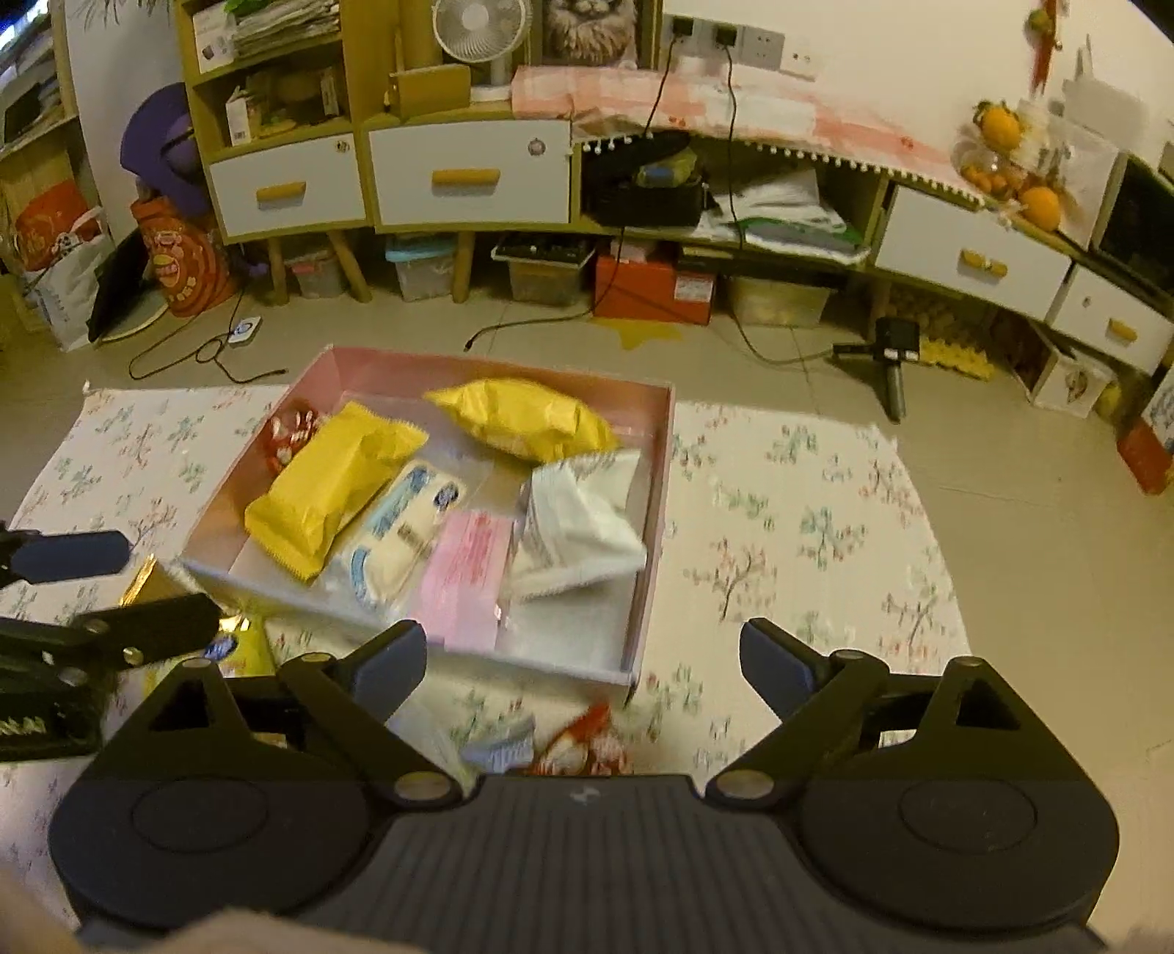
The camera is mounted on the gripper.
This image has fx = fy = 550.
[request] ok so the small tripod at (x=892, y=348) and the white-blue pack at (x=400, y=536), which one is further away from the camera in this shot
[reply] the small tripod
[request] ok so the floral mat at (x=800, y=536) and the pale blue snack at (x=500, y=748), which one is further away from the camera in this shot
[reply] the floral mat
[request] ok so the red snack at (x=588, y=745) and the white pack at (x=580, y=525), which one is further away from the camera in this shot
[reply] the white pack
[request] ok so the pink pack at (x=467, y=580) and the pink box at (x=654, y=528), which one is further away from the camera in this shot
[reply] the pink box
